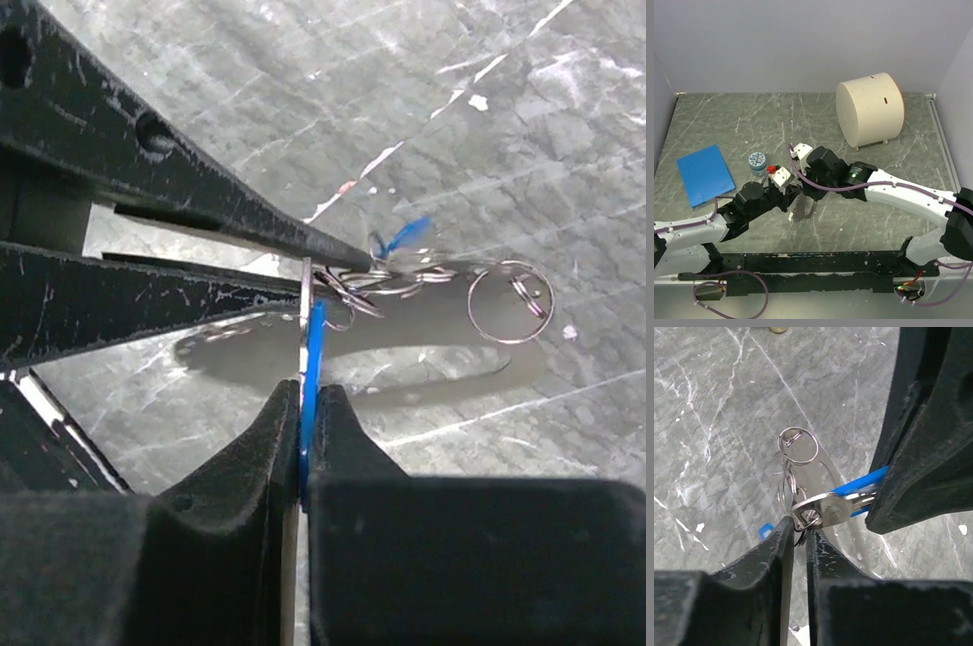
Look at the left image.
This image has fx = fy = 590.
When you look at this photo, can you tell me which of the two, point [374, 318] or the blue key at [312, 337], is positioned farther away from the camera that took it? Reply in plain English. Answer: Point [374, 318] is the farther one.
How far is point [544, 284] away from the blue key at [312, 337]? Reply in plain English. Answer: Straight line: 165 mm.
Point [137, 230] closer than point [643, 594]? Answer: nope
